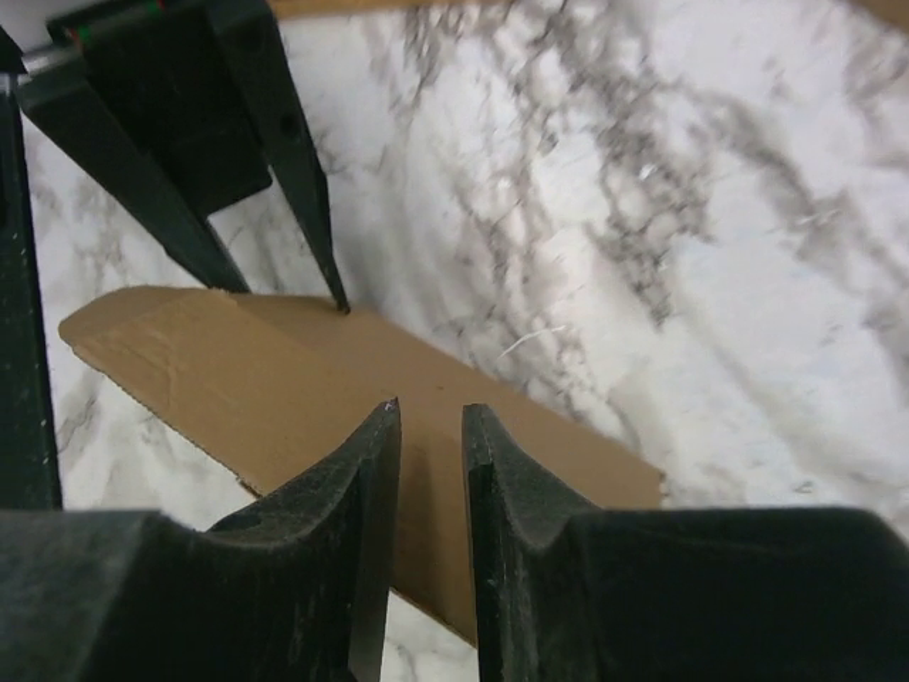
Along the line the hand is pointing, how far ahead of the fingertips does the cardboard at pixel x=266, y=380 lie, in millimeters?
~22 mm

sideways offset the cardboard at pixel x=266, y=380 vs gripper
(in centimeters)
left: 5.2 cm

